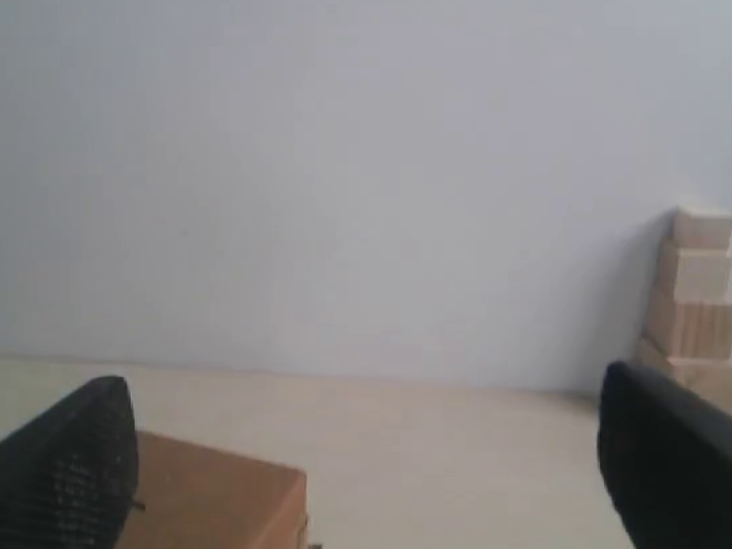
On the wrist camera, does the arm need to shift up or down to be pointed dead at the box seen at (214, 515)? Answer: down
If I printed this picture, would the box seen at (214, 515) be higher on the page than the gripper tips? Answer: no
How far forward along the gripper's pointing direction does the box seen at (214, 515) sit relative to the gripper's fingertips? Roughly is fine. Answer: around 8 inches
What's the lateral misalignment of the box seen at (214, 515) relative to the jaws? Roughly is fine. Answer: left: 3 inches
